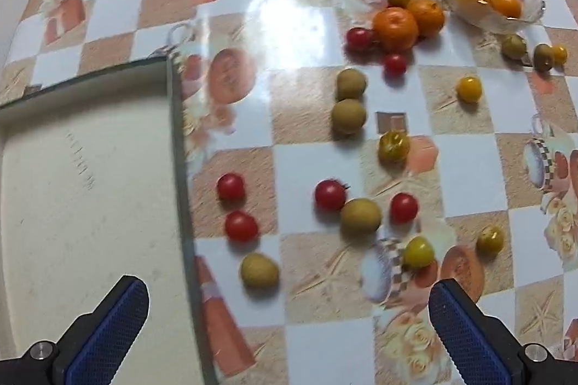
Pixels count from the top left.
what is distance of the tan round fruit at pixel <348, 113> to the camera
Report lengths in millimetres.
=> 232 millimetres
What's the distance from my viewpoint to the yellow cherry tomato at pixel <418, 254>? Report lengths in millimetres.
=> 215 millimetres
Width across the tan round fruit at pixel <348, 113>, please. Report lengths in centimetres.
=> 2.6 centimetres
